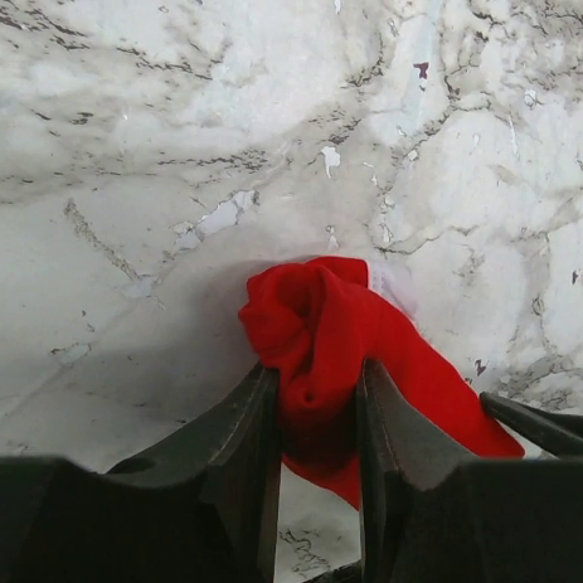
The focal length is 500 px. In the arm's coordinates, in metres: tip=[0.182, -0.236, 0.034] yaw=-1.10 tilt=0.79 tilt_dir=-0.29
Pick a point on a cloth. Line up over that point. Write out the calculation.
Cloth: pixel (315, 320)
Spot straight below the gripper: (279, 343)
Gap right in the picture ≈ -0.005 m (measured parallel to the ground, though from here the point appears right of the landing spot)
Gap up in the picture ≈ 0.019 m
Picture right, in the arm's axes = (cos(yaw), sin(yaw)) = (cos(-1.10), sin(-1.10)) = (0.454, -0.891)
Picture up, in the arm's axes = (-sin(yaw), cos(yaw)) = (0.891, 0.454)
Move = gap right × picture right + gap up × picture up = -0.005 × (0.454, -0.891) + 0.019 × (0.891, 0.454) = (0.015, 0.013) m
Target = tip + move = (0.182, -0.236) + (0.015, 0.013) = (0.197, -0.223) m
Distance to move = √(0.015² + 0.013²) = 0.01985 m
Lined up before moving (within 0.02 m)? 0.01985 < 0.02, so yes
